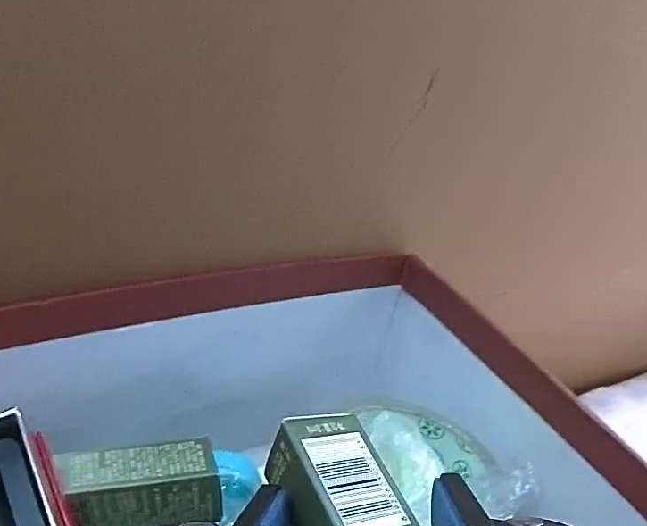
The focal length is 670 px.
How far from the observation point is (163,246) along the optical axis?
0.832 ft

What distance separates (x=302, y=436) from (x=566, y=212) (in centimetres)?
27.5

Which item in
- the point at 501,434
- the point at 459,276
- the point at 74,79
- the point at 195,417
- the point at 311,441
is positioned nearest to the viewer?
the point at 311,441

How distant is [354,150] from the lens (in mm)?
276

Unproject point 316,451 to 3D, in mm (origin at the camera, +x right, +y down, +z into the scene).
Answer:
(-2, 43, 148)

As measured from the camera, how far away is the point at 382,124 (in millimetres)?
276

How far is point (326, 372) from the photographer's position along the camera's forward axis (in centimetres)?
32.0

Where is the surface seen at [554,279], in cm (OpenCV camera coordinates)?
(14.5, 0.9, 40.3)

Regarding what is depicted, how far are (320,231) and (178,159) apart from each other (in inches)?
3.04

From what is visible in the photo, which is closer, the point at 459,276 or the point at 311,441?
the point at 311,441

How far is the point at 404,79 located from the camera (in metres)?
0.269

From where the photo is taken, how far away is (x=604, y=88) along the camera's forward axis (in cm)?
33.4

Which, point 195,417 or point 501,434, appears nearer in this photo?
point 501,434

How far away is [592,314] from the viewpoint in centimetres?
45.3

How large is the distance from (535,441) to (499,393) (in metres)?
0.027

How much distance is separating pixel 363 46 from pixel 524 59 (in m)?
0.090

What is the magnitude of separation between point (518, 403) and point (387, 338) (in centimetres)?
8.2

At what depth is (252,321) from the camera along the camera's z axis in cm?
28.2

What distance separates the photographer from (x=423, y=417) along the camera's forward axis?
273 mm

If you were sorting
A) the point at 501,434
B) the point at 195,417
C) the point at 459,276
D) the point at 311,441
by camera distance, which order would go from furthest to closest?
the point at 459,276
the point at 195,417
the point at 501,434
the point at 311,441

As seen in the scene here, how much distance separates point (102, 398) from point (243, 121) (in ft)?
0.401

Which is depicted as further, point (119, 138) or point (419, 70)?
point (419, 70)

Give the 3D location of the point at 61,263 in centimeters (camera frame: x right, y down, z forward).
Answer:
(-9.7, -0.1, 23.5)
